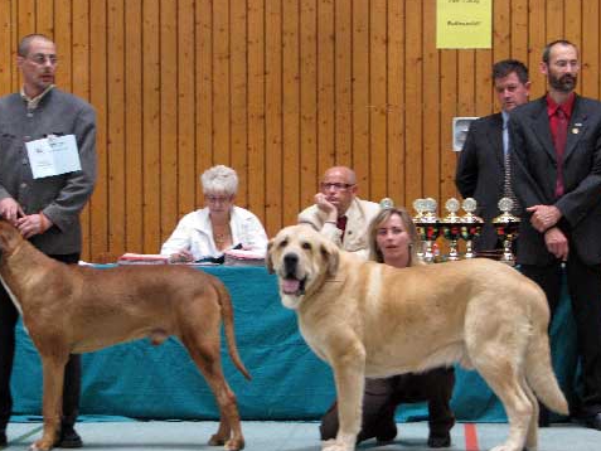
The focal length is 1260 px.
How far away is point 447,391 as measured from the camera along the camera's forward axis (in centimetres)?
564

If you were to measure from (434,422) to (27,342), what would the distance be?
7.26 feet

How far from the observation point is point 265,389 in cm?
639

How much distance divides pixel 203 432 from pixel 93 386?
74 centimetres

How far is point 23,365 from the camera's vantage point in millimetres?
6478

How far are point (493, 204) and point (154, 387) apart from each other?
79.4 inches

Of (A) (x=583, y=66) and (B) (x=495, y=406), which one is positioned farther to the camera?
(A) (x=583, y=66)

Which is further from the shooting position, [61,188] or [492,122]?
[492,122]

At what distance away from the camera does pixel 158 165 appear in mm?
9162

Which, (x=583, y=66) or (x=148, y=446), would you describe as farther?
(x=583, y=66)

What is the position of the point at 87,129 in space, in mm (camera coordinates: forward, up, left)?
(5758, 440, 971)

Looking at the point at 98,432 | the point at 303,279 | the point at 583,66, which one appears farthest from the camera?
the point at 583,66

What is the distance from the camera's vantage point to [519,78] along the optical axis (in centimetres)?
674

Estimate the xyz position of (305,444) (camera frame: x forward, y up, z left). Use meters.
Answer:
(5.70, -0.99, -0.02)

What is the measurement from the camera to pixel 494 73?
6847 millimetres

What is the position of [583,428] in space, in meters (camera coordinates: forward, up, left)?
(6.16, -1.00, -1.39)

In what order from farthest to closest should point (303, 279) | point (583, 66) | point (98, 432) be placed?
point (583, 66)
point (98, 432)
point (303, 279)

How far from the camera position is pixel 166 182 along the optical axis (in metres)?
9.15

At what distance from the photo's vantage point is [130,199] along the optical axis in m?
9.16

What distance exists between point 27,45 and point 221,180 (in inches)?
64.7

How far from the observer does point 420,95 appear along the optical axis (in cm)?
903

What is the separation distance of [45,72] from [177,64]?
3484 mm

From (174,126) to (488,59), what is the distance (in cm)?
231
